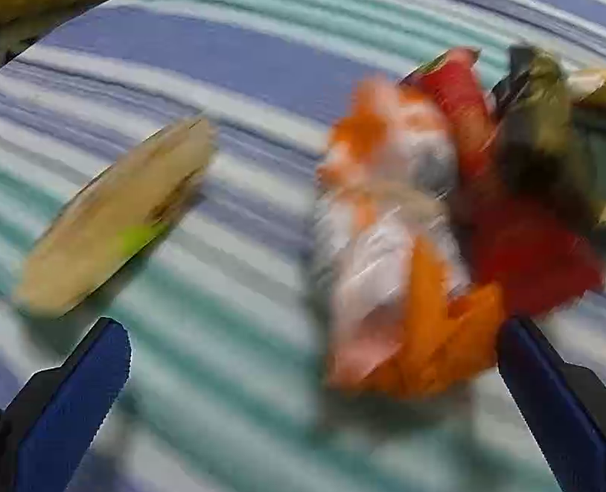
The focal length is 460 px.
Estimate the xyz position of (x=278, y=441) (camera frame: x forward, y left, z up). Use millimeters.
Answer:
(126, 7, -58)

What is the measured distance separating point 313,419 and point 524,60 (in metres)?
0.141

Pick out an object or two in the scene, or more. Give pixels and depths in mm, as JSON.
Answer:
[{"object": "red wrapper", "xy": [528, 266], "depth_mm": 128}, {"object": "orange-and-white wrapper", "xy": [391, 237], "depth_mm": 123}, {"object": "yellowish long packet", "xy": [123, 222], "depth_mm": 142}]

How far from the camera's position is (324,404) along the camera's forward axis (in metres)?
0.131

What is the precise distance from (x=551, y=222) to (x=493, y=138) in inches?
1.44

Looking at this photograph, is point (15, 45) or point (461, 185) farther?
point (15, 45)

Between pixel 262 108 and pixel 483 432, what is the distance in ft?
0.518

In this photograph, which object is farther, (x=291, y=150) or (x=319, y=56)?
(x=319, y=56)

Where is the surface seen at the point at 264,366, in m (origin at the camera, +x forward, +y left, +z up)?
(0.138, 0.012, -0.037)

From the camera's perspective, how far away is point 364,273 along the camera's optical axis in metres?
0.119

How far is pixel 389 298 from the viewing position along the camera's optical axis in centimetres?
11.5

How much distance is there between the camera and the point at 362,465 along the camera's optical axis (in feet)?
0.397

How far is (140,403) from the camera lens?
0.431 ft

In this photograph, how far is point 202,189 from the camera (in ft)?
0.573

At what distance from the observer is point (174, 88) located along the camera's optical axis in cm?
20.8

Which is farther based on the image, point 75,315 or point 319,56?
point 319,56

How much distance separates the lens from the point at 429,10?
0.793 ft

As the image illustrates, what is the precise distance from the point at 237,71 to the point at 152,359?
144 mm
